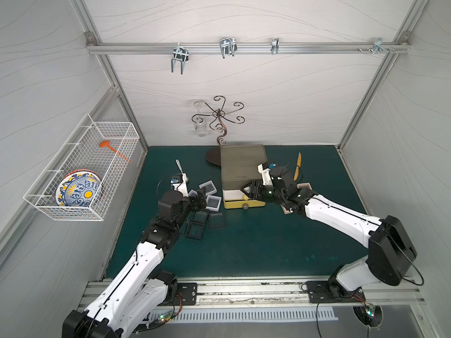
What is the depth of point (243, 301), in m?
0.741
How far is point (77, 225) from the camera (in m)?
0.732
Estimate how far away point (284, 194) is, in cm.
64.3
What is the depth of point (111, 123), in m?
0.771
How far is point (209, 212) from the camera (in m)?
0.964
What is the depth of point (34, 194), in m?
0.563
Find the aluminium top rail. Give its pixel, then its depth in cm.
(93, 48), 78.7 cm
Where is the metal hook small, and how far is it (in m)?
(274, 49), 0.793 m
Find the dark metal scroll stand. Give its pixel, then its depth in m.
(217, 124), 0.860 m
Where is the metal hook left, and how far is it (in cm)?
(182, 54), 80.1 cm
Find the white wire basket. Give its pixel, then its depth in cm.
(84, 181), 63.6 cm
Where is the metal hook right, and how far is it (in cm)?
(378, 45), 77.9 cm
